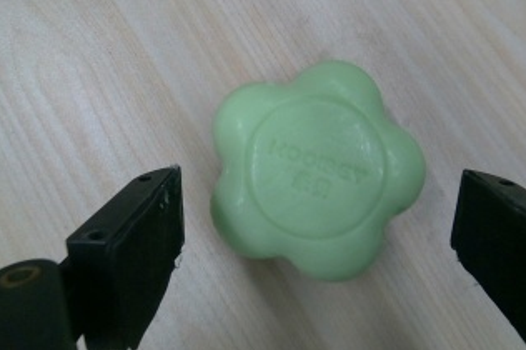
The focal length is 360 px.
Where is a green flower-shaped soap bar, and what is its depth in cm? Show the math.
Pixel: (323, 172)
Endpoints: (314, 275), (323, 63)
Apparent size = √((323 − 314)² + (275 − 63)²) = 212 px
Actual size ≈ 6.1 cm
Distance = focal length × actual size / apparent size = 360 × 6.1 / 212 = 10.4 cm
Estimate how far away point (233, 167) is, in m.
0.102
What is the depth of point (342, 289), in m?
0.133
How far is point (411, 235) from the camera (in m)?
0.135
